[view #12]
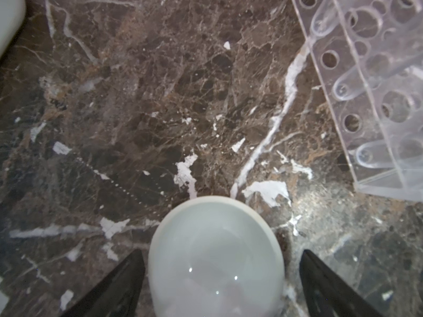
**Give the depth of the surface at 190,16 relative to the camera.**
Approx. 11.6 centimeters

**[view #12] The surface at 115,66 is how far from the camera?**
Approx. 11.8 centimeters

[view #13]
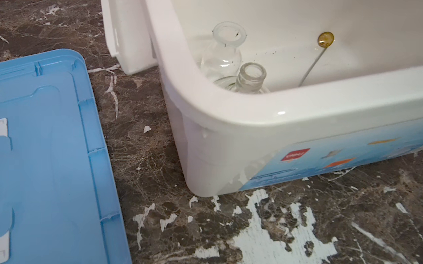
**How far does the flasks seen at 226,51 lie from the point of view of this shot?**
Approx. 25.6 centimeters

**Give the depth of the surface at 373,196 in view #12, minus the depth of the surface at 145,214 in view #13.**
-11.9 centimeters

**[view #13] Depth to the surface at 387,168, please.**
Approx. 30.3 centimeters

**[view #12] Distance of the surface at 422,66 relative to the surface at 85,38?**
Approx. 21.5 centimeters

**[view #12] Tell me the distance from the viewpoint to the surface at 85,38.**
Approx. 12.0 centimeters

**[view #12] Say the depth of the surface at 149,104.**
Approx. 11.5 centimeters

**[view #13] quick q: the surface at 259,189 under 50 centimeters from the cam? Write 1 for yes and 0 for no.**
1

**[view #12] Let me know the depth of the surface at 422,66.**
Approx. 10.3 centimeters

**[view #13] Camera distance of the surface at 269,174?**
Approx. 20.8 centimeters

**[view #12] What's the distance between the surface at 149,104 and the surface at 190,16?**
Approx. 6.0 centimeters

